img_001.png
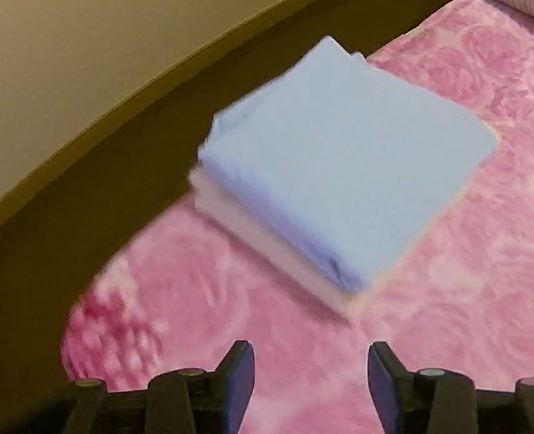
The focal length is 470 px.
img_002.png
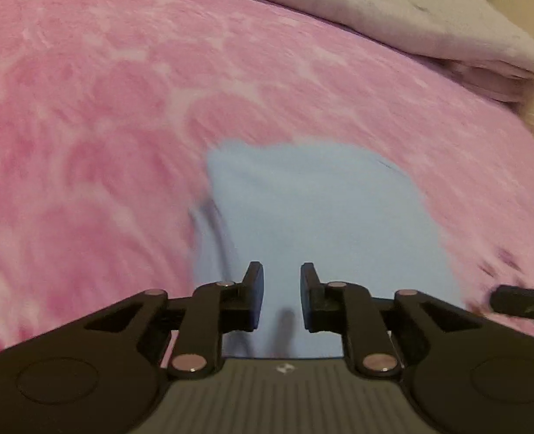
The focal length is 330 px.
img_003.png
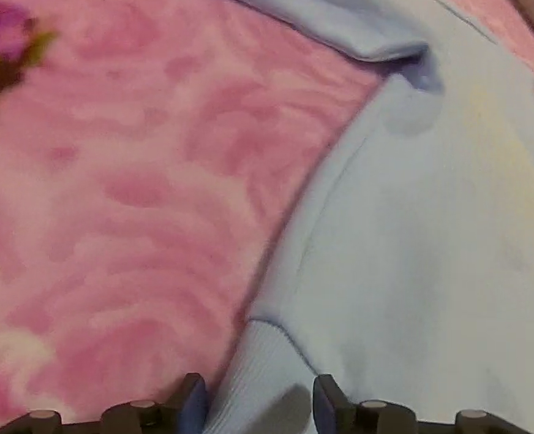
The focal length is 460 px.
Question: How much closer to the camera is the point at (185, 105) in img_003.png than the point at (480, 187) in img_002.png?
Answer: 26.5 centimetres.

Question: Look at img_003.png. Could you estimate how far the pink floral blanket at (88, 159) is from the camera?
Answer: 16.1 centimetres.

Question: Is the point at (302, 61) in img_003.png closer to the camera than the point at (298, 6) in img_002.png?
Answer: Yes.

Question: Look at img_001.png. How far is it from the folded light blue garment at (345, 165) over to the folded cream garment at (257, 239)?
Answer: 11.5 centimetres.

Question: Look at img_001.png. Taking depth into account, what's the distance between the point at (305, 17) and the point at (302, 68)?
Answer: 123.6 centimetres.

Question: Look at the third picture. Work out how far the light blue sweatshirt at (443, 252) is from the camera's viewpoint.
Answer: 24.1 centimetres.

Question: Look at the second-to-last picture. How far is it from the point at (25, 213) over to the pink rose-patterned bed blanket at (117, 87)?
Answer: 17.9 centimetres.

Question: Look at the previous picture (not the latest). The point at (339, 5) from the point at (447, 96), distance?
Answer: 34.7 centimetres.

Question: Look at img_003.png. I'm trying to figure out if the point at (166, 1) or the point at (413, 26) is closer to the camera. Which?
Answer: The point at (166, 1).

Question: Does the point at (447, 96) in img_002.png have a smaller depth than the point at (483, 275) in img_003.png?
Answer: No.

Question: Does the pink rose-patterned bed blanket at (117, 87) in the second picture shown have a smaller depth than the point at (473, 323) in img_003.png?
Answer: No.

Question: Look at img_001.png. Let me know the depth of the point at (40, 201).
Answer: 120.8 centimetres.

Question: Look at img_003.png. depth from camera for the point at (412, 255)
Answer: 22.7 centimetres.

